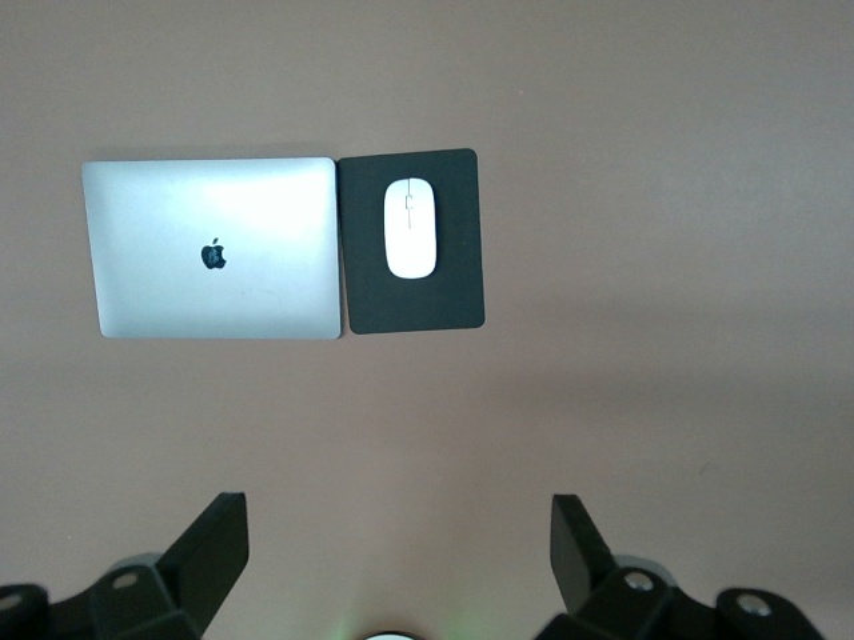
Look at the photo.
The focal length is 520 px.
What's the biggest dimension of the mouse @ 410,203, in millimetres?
Somewhere around 115 millimetres.
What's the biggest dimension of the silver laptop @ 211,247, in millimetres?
Somewhere around 304 millimetres.
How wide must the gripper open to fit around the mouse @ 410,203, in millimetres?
Somewhere near 59 millimetres.
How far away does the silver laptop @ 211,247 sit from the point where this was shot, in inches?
It's 24.1 inches away.
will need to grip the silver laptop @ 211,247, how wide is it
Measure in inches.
Roughly 8.3 inches.
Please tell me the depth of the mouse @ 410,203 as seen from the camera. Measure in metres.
Depth: 0.594 metres.
